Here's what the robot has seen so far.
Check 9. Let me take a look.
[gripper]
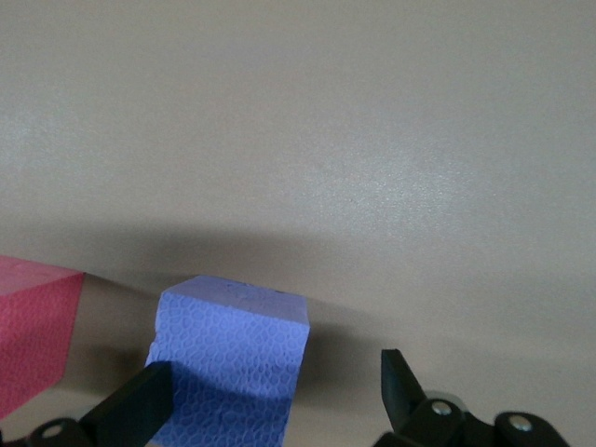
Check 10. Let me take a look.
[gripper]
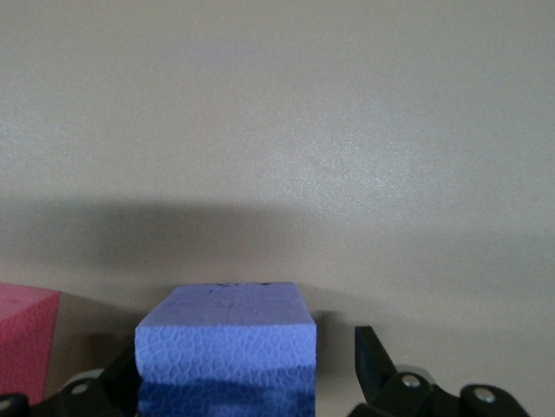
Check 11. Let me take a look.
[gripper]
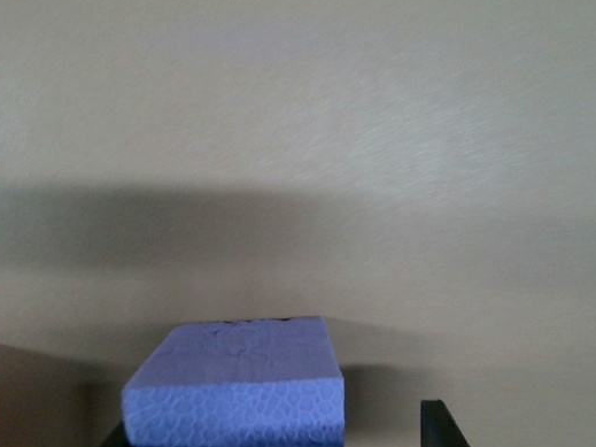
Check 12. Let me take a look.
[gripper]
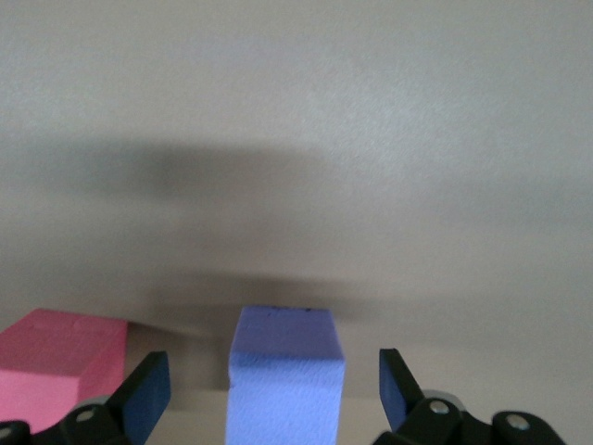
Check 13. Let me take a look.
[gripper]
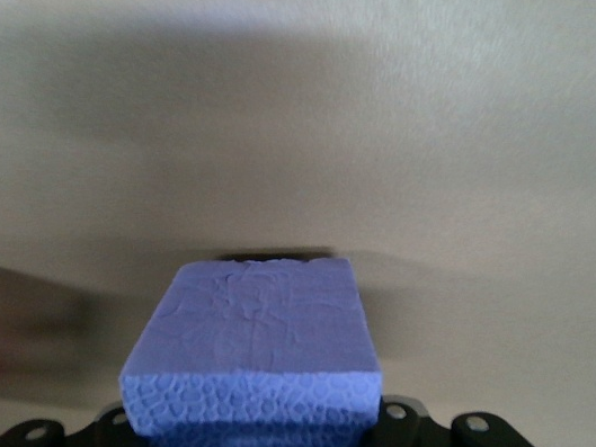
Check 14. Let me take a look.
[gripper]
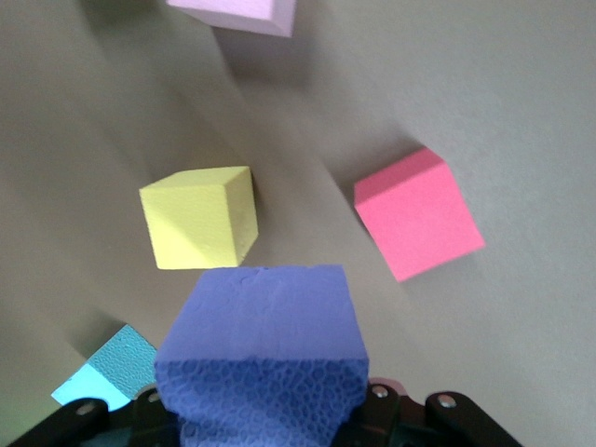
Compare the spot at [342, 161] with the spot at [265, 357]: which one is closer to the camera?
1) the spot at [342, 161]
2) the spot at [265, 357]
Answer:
2
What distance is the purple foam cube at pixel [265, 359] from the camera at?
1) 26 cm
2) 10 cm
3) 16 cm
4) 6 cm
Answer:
2
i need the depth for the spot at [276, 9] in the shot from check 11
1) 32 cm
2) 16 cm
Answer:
2
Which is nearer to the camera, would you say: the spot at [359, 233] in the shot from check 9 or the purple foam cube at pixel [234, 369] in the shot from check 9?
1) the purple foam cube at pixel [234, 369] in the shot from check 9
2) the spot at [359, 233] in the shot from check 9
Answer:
1
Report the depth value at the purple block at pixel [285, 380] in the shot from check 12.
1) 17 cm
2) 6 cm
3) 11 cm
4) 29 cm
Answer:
1
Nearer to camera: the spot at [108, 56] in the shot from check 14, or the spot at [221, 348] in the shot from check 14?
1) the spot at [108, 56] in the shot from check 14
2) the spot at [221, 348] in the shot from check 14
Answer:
2
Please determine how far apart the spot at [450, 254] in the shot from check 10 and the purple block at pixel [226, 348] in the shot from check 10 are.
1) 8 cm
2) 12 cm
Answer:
2
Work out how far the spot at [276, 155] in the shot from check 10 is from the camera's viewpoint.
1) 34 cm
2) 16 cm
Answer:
2
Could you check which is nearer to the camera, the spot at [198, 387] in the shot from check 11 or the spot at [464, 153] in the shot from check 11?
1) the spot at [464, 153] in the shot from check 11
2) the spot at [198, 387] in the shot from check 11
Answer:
2
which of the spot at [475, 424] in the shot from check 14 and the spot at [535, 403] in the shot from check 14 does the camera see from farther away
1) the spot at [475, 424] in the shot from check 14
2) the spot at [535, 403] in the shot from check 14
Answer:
2
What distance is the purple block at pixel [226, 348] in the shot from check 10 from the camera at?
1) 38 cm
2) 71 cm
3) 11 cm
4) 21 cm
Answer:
3
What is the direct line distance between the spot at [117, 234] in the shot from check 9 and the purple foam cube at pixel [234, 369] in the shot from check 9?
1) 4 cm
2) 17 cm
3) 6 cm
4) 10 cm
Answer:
4
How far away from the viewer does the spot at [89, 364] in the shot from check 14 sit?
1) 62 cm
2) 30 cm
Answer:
2
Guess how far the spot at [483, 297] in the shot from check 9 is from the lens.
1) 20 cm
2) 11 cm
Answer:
1
